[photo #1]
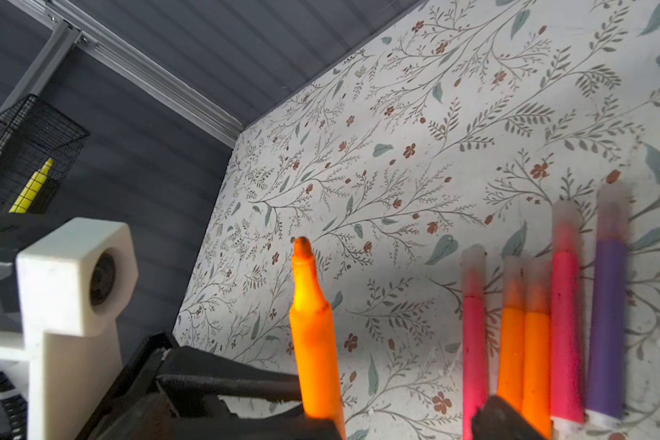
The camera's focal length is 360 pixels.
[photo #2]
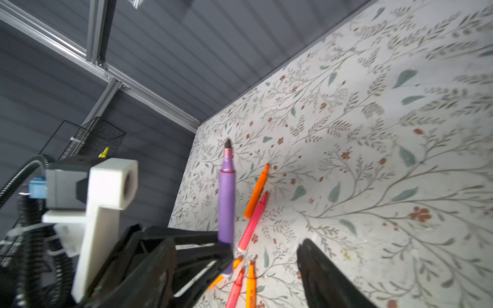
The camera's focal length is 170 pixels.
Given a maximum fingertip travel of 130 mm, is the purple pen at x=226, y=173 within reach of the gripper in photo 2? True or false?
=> true
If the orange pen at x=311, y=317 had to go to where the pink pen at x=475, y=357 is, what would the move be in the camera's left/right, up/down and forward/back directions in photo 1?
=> 109 mm to the right; 60 mm down; 123 mm forward
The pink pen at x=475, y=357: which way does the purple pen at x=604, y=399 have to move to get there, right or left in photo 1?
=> left
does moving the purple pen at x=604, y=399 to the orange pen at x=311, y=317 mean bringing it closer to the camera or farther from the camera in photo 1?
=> closer
